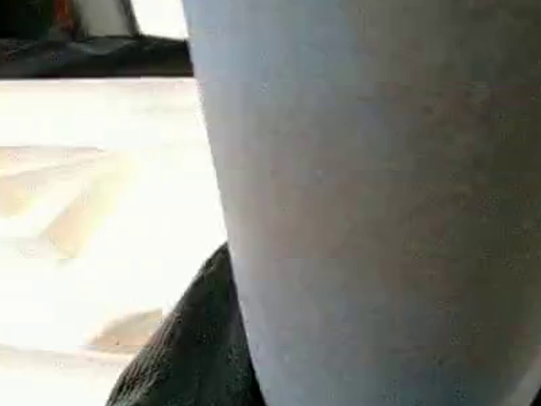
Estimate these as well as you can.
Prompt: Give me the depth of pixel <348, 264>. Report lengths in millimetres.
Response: 52 mm or so.

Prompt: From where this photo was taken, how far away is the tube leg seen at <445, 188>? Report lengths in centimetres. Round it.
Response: I'd say 4 cm.

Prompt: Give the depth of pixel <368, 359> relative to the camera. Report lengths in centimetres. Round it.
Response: 6 cm.

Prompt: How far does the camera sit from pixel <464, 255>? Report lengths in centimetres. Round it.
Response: Roughly 5 cm.

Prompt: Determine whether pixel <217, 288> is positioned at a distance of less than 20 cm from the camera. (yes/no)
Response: yes

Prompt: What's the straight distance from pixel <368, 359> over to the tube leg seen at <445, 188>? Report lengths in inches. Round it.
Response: approx 1 in

